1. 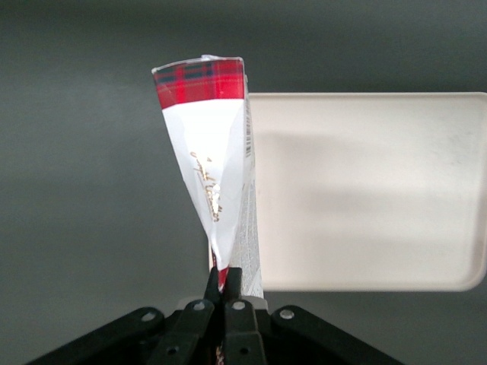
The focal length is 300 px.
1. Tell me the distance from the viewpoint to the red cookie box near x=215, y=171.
The camera is 5.3 inches from the red cookie box near x=215, y=171.
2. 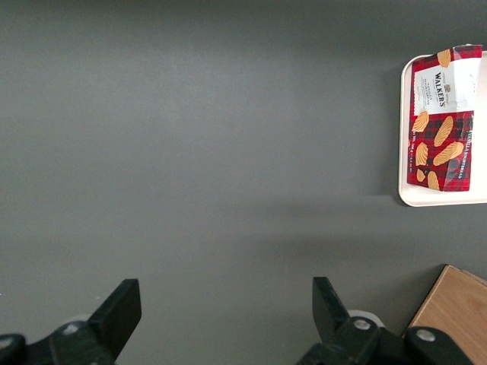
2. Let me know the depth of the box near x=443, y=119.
Around 17.8 inches.
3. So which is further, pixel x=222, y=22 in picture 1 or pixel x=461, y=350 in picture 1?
pixel x=461, y=350 in picture 1
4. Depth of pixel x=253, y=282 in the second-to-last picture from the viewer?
I'd estimate 7.1 inches.
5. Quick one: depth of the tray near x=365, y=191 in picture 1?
Roughly 15.7 inches.
